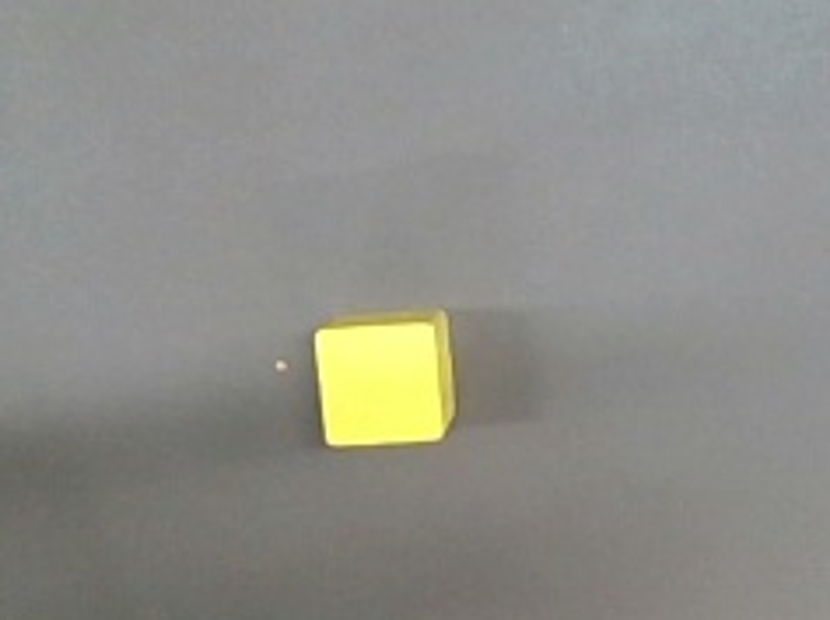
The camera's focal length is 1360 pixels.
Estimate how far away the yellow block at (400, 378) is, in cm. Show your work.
Actual span ≈ 5.4 cm
Edges: (322, 384), (454, 374)
Span in the image = √((454 - 322)² + (384 - 374)²) = 132 px
Distance from the camera = focal length · actual span / span in the image = 1360 · 5.4 / 132 = 55.6 cm
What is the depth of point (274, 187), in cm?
59.0
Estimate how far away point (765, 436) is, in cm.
60.2
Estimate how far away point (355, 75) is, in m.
0.580
